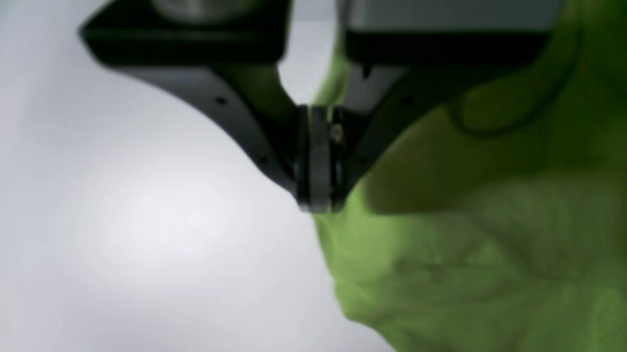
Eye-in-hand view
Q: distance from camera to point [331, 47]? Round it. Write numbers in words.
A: seven inches
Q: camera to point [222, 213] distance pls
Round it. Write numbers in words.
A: seven inches
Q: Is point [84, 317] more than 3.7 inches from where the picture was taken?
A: yes
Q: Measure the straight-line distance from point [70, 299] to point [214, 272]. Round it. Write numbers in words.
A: four inches
